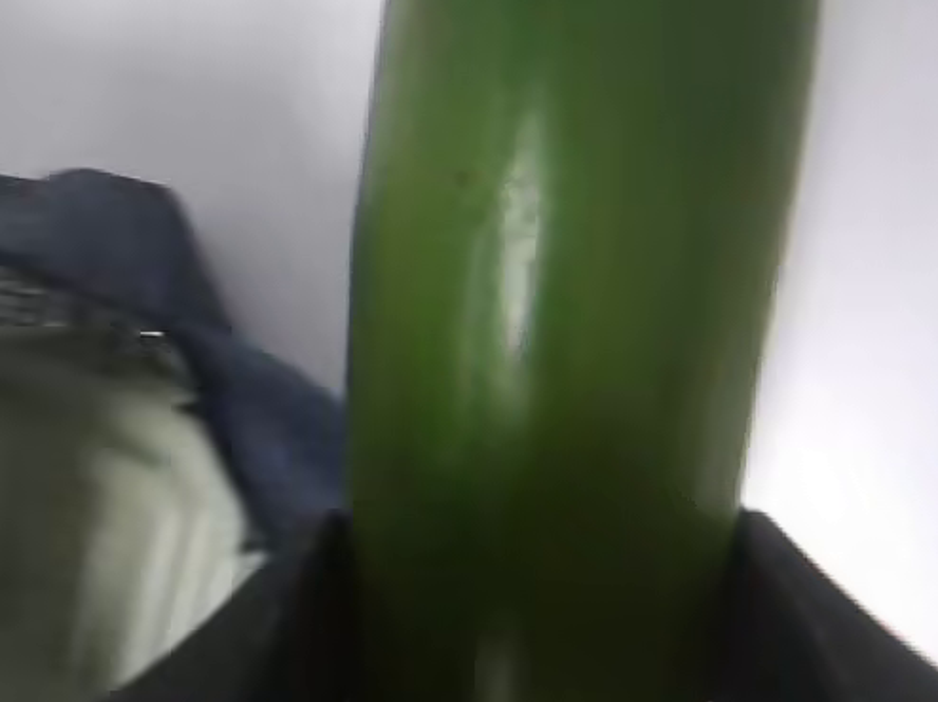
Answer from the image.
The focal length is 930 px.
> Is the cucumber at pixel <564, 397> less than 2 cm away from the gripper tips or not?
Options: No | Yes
No
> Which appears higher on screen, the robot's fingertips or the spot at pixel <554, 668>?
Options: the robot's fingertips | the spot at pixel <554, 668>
the robot's fingertips
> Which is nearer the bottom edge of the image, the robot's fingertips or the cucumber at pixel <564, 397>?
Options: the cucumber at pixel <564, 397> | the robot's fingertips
the robot's fingertips
